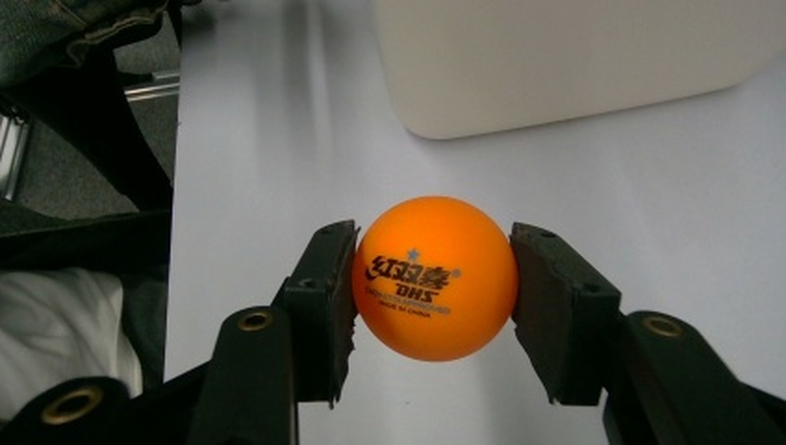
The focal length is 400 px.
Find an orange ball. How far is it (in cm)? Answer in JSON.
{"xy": [434, 273], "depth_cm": 7.1}
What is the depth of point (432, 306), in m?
0.070
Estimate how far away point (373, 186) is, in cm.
26.1
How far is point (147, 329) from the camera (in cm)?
34.1
